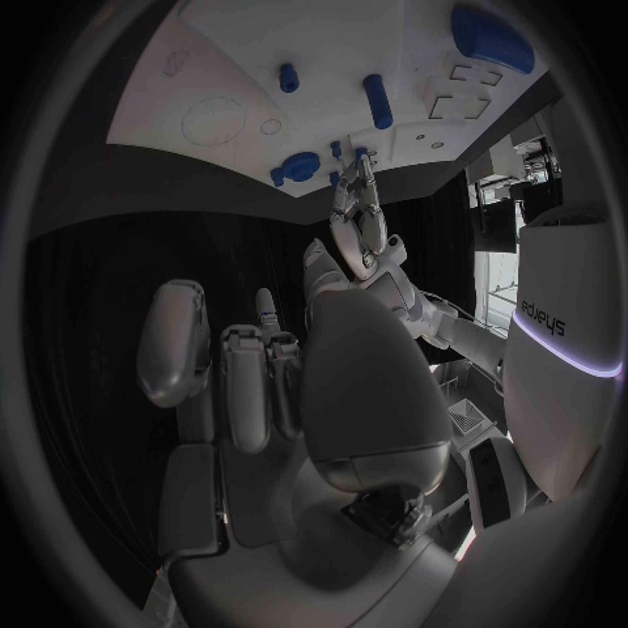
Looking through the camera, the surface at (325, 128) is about 0.171 meters away.
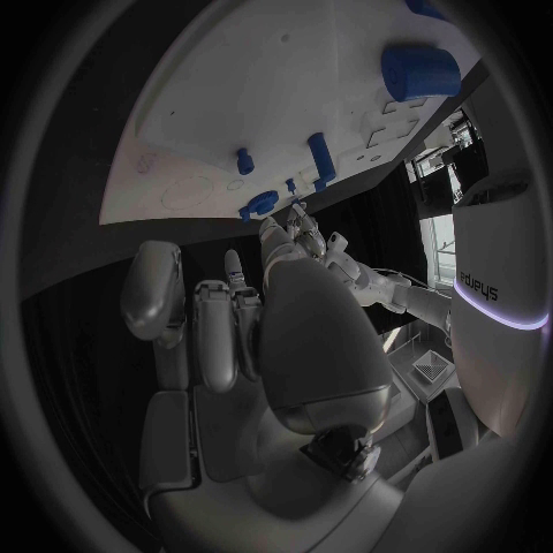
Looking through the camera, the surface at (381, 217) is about 1.165 meters away.
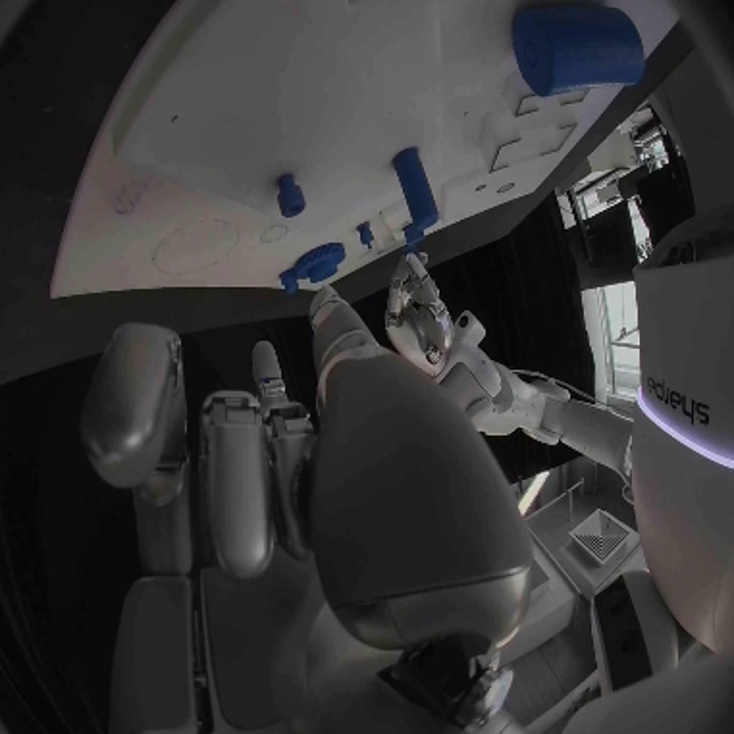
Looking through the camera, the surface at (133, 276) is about 0.126 meters away.
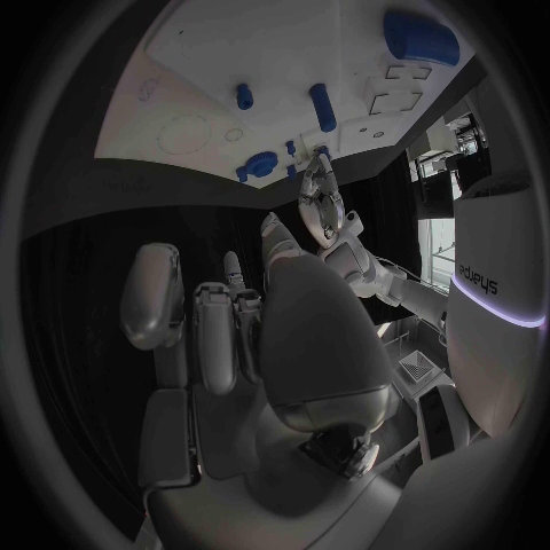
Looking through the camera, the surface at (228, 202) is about 0.456 meters away.
